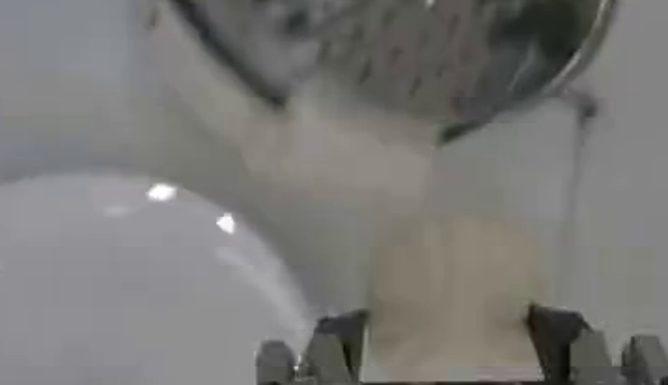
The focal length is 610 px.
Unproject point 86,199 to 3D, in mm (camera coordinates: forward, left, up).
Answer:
(426, 160, -4)

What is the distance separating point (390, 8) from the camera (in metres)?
0.388

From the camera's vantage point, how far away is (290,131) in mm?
350

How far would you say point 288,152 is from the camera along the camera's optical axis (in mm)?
355

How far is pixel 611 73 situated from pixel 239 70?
17.19 inches

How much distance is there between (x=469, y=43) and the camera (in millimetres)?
408

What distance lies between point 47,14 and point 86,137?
0.091 metres

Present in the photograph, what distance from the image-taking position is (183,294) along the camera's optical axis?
45.5cm

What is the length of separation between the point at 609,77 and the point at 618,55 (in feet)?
0.089

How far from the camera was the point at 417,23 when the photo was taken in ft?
1.294

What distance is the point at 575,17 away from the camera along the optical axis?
0.371 metres

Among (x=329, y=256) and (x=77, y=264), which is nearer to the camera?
(x=77, y=264)

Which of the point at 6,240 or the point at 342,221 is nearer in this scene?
the point at 6,240

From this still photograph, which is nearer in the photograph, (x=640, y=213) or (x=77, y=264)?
(x=77, y=264)

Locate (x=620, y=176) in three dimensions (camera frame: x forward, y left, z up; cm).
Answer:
(59.0, -29.4, 1.6)

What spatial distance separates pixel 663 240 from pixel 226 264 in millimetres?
450

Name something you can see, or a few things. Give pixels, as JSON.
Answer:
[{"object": "bun", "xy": [452, 290]}]

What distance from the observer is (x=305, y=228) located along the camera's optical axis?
501 mm
